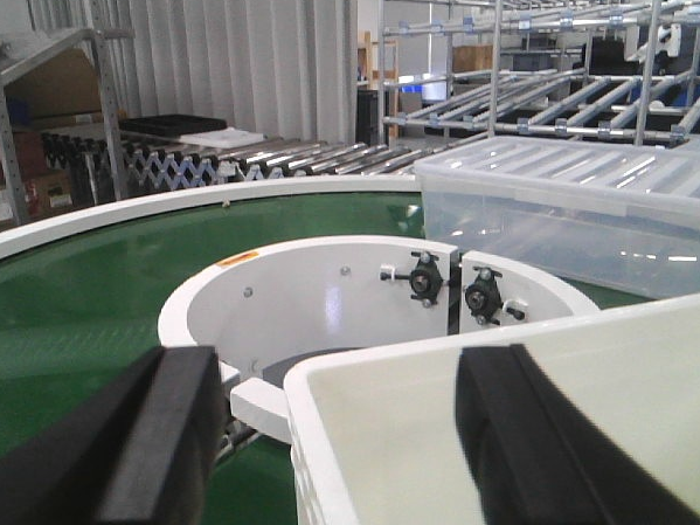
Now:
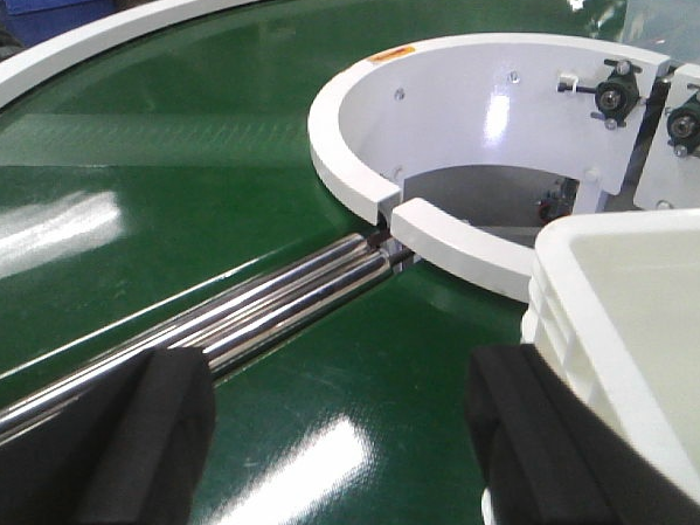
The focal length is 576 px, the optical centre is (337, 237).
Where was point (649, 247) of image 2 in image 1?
[365, 379]
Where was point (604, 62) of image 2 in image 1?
[411, 254]
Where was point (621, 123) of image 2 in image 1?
[434, 301]
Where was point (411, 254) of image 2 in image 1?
[253, 431]
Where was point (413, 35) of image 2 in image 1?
[260, 242]
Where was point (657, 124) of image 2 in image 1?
[460, 300]
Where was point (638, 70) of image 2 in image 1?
[436, 258]
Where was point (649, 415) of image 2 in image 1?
[333, 482]
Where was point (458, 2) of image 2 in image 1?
[299, 214]
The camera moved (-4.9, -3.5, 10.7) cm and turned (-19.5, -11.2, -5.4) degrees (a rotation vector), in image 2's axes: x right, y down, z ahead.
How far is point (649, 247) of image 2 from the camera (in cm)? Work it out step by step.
Match in image 1: (365, 379)
Lens distortion: small
Without the rotation = (365, 379) rotated by (19.5, 11.2, 5.4) degrees = (475, 188)
Parallax in x = 475 − 649 = -174 px
Pixels from centre = 475 − 337 = 138 px
Depth = (focal length × move right − pixels from centre × move ahead) / parallax = (576 × (-4.9) − 138 × 10.7) / (-174) = (-2822.4 − 1476.6) / (-174) = -4299 / (-174) = 24.7 cm
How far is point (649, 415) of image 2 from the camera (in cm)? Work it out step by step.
Match in image 1: (333, 482)
Lens distortion: small
Without the rotation = (333, 482) rotated by (19.5, 11.2, 5.4) degrees = (431, 278)
Parallax in x = 431 − 649 = -218 px
Pixels from centre = 431 − 337 = 94 px
Depth = (focal length × move right − pixels from centre × move ahead) / parallax = (576 × (-4.9) − 94 × 10.7) / (-218) = (-2822.4 − 1005.8) / (-218) = -3828.2 / (-218) = 17.6 cm
